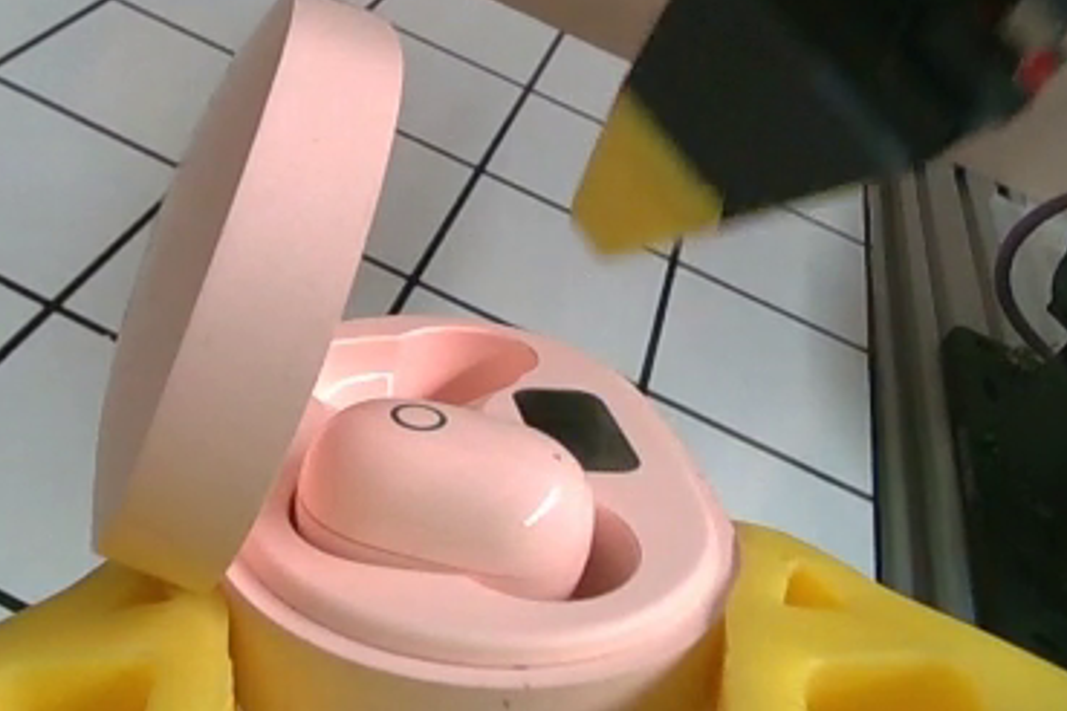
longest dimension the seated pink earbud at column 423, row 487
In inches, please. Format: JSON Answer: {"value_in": 0.8}
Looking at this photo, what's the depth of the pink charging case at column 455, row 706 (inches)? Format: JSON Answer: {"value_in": 2.8}
